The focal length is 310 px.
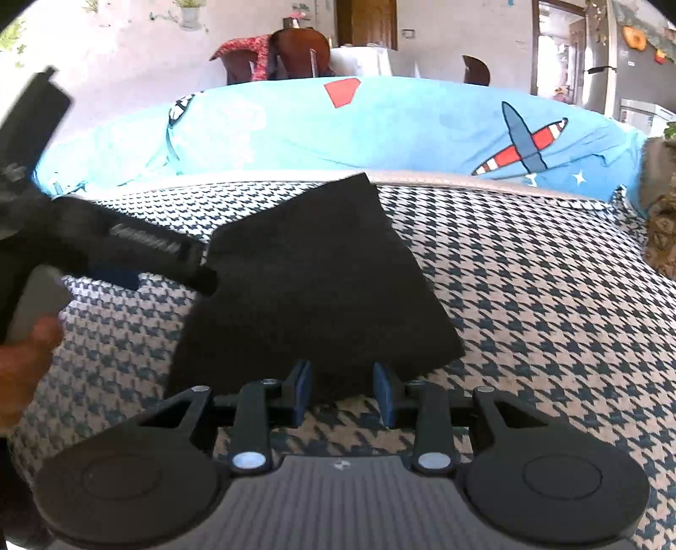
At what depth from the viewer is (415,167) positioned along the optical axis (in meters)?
0.463

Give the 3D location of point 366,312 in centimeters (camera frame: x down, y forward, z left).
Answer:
(1.2, 19.8, -1.6)

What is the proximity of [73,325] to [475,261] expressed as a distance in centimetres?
42.9

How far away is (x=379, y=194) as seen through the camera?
1.370 feet

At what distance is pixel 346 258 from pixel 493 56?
4.138m

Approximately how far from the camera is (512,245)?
0.997 feet

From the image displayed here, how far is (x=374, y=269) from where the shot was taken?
0.223 m

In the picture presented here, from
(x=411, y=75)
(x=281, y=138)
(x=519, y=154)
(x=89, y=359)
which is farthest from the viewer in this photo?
(x=411, y=75)

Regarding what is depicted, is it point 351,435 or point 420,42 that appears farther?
point 420,42

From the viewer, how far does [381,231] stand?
262mm

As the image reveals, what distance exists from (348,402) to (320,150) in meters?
0.426

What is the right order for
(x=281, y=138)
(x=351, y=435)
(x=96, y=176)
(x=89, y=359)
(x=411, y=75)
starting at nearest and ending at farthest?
(x=351, y=435) → (x=89, y=359) → (x=281, y=138) → (x=96, y=176) → (x=411, y=75)

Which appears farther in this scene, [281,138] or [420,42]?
[420,42]

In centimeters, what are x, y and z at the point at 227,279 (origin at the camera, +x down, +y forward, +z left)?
(-1.2, 25.6, 9.7)

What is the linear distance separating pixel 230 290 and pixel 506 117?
1.576 feet

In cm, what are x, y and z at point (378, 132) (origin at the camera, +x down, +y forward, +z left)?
(-25.7, 45.4, -6.1)

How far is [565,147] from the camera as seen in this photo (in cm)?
38.7

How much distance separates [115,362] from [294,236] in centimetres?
19.6

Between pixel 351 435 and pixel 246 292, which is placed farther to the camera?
pixel 246 292

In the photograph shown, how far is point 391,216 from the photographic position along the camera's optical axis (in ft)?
1.193

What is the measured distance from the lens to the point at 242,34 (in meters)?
1.616

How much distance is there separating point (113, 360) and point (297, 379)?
214 millimetres

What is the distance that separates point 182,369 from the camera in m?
0.191
